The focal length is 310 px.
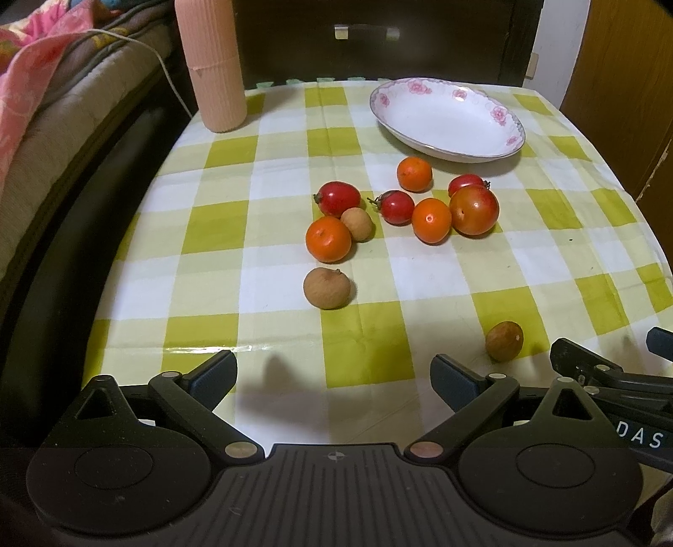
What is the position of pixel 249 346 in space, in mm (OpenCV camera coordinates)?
(-56, 40, 197)

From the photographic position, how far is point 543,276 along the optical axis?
0.226 m

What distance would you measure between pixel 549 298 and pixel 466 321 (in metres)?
0.083

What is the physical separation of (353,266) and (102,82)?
312 mm

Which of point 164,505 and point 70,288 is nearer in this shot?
point 164,505

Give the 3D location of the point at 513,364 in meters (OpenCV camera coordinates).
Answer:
(0.123, 0.055, 0.188)

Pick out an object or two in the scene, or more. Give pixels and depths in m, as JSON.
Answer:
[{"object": "small tan longan", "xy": [356, 224], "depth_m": 0.231}, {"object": "bigger brown longan", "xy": [327, 288], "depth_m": 0.196}]

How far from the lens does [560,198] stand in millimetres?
274

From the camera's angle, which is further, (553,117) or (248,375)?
(553,117)

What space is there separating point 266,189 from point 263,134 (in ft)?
0.335

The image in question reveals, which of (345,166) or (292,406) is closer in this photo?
(292,406)

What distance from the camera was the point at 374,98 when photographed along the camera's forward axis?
12.33 inches

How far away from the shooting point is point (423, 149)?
0.272 meters

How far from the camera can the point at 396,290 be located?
0.724 ft

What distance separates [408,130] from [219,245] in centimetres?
23.8

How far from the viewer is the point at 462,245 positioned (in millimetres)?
243

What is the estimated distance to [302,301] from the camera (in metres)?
0.215

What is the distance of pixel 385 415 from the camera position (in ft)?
0.571
